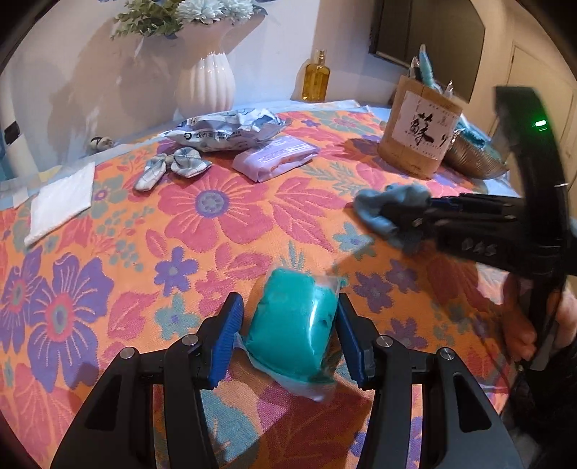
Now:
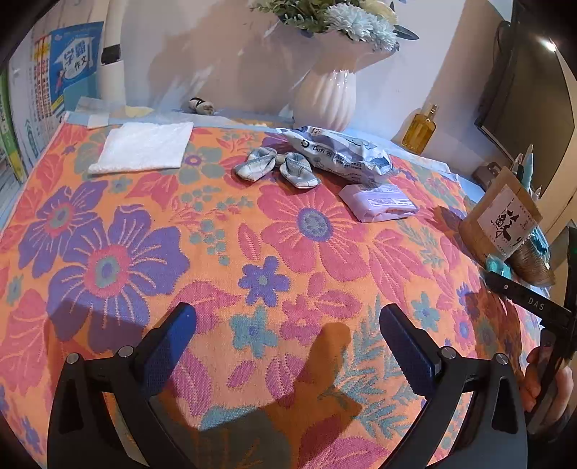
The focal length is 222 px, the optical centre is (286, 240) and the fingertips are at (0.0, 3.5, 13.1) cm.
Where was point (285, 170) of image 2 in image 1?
[176, 167]
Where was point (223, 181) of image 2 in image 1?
[127, 201]
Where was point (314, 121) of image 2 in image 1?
[198, 112]
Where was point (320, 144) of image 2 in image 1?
[200, 130]
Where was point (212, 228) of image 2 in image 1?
[125, 245]
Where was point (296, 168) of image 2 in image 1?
[184, 161]
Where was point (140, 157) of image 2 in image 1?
[58, 213]
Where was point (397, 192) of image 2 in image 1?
[291, 141]
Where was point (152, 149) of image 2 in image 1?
[66, 201]
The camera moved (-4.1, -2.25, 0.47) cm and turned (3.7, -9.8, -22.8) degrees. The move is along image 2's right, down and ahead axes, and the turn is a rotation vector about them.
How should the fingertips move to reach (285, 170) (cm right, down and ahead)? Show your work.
In image 1: (176, 167)
Lens distortion: too large to triangulate
Depth by eye ≈ 20.6 cm
Right of the camera ≈ -0.1 cm
Down from the camera ≈ -6.7 cm
From the fingertips = (right, down, depth) - fingertips = (-0.1, -6.7, 20.6) - (0.0, 3.5, 13.1) = (-0.1, -10.2, 7.5) cm
Between the fingers? no
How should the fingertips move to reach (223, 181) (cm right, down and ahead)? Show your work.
In image 1: (127, 201)
Lens distortion: too large to triangulate
Depth by eye ≈ 19.2 cm
Right of the camera ≈ -5.8 cm
Down from the camera ≈ -5.4 cm
From the fingertips = (right, down, depth) - fingertips = (-5.8, -5.4, 19.2) - (0.0, 3.5, 13.1) = (-5.8, -8.9, 6.1) cm
Between the fingers? no
